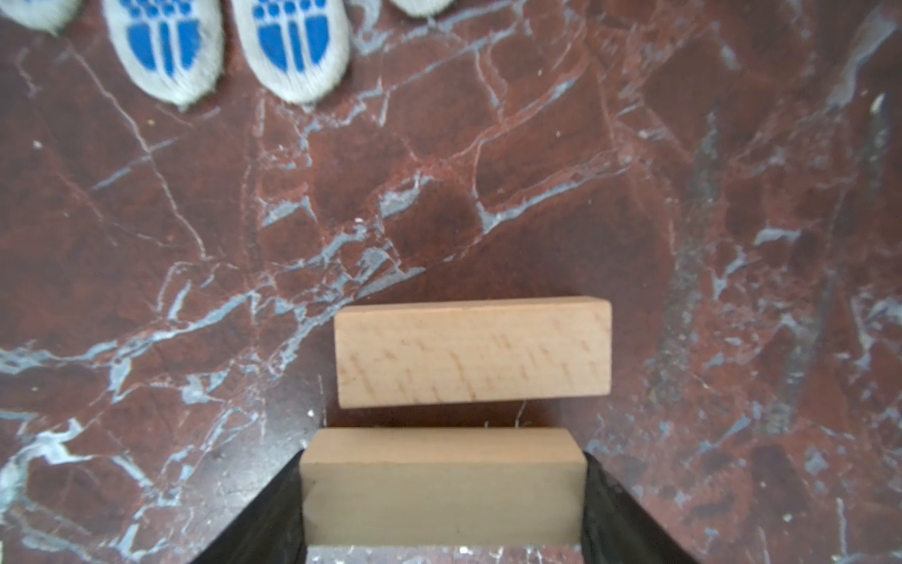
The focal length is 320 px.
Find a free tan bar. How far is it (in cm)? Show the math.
Position in the image: (473, 351)
Edge pixels: (335, 358), (611, 344)
Size in pixels = √((611 − 335)² + (358 − 344)²) = 276 px
Real size ≈ 7.5 cm
Distance from the camera = focal length × real size / size in pixels = 320 × 7.5 / 276 = 8.7 cm
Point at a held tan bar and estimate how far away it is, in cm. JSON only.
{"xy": [442, 488], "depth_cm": 8.1}
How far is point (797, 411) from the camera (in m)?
0.106
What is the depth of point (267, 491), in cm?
7.7
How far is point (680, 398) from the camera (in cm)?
10.4
